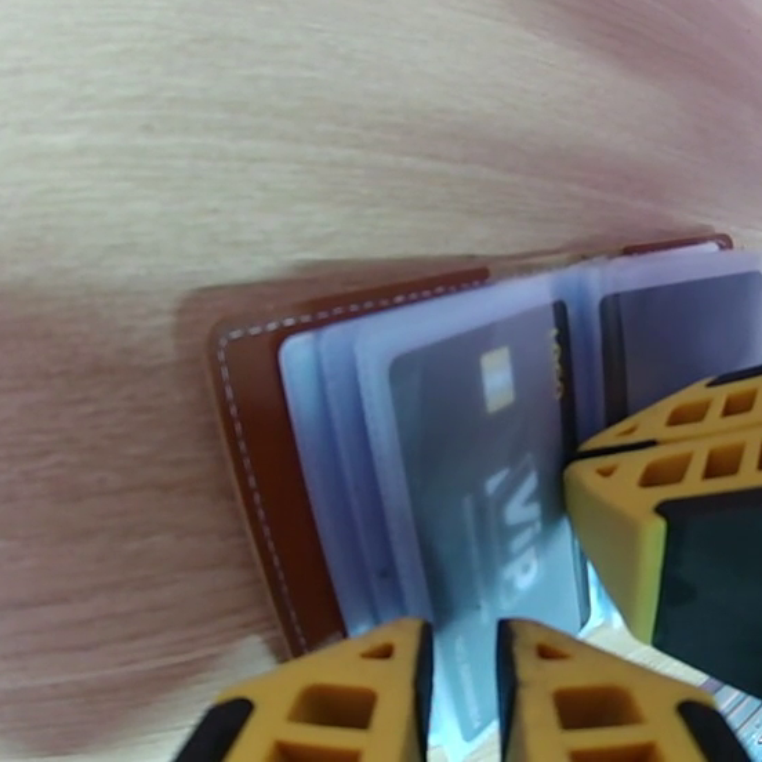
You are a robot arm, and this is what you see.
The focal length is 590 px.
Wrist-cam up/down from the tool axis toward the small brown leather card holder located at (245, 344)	up
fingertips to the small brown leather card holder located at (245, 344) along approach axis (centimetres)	2.2
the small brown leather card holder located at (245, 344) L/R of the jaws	left
